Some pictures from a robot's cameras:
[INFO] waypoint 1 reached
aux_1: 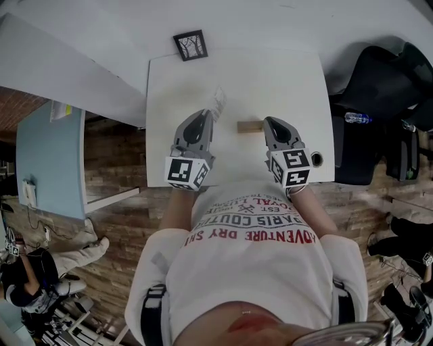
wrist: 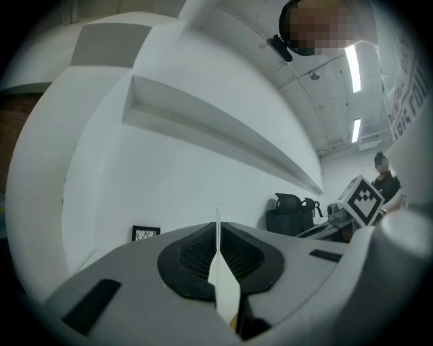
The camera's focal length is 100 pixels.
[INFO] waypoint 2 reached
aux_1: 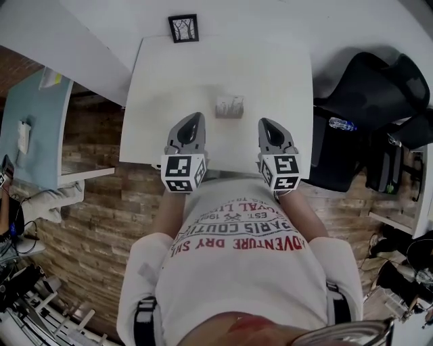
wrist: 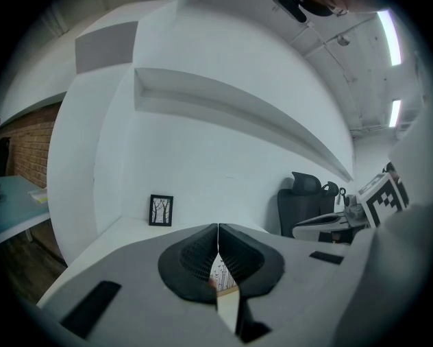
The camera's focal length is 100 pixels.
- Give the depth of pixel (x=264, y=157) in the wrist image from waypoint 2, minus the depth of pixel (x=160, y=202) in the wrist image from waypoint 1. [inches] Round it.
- 11 inches
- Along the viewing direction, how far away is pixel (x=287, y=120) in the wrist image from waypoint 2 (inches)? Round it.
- 22 inches
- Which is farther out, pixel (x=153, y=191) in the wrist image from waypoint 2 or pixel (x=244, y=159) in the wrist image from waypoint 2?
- pixel (x=244, y=159) in the wrist image from waypoint 2
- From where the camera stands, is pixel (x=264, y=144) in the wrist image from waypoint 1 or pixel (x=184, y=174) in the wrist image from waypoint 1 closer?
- pixel (x=184, y=174) in the wrist image from waypoint 1
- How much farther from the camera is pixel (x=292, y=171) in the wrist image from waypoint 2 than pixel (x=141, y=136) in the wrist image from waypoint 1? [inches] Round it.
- 15 inches
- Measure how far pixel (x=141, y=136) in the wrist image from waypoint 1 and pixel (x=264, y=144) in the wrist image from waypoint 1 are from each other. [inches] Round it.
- 30 inches
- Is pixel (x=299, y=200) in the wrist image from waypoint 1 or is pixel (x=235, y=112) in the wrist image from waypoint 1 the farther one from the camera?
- pixel (x=299, y=200) in the wrist image from waypoint 1
